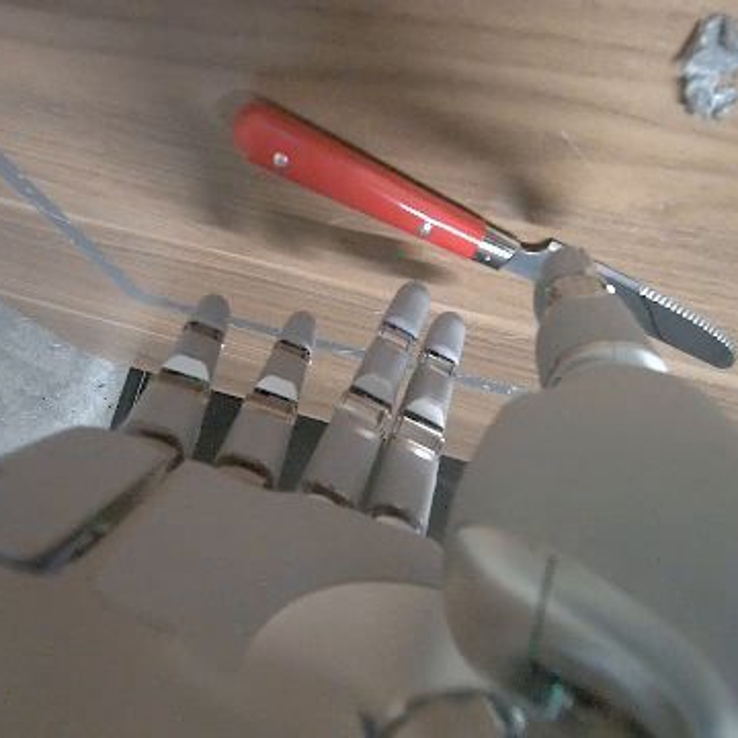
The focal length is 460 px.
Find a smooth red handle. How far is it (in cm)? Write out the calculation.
Position in the image: (285, 144)
Edge pixels: (234, 119), (480, 242)
Span in the image = sqrt((480 - 234)**2 + (242 - 119)**2) = 275 px
Real span ~ 8.7 cm
Distance from the camera = focal length * real span / span in the image = 460 * 8.7 / 275 = 14.6 cm
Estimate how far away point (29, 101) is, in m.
0.170
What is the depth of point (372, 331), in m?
0.274
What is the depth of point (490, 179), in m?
0.142
